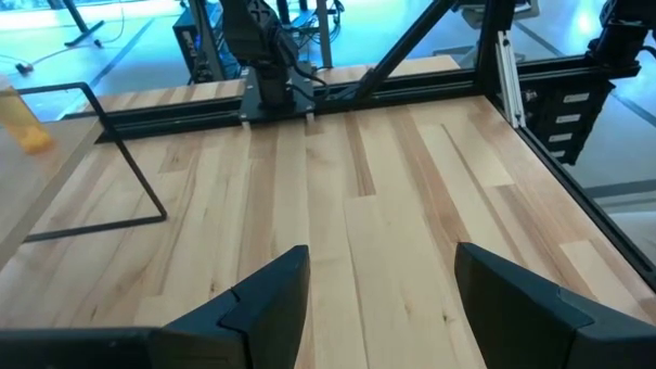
how far forward must the claw go to be level with the orange bottle at (24, 126)
a) 19.6 cm
b) 41.8 cm
a

For alignment with the orange bottle at (24, 126), would you move the gripper left or right?
a) right
b) left
b

how far up or down should you move the gripper, in its own frame, to line up on the orange bottle at (24, 126)? (Unit: cm)
Up by 1.3 cm

